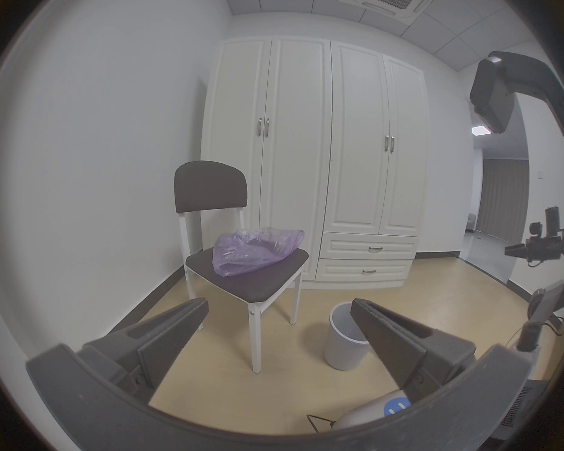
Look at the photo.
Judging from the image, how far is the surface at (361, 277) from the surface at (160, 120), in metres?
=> approx. 1.689 metres
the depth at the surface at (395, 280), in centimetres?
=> approx. 107.8 centimetres
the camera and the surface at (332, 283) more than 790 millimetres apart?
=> yes
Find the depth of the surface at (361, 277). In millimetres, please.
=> approx. 1067 millimetres
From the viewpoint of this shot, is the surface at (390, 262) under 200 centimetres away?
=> yes
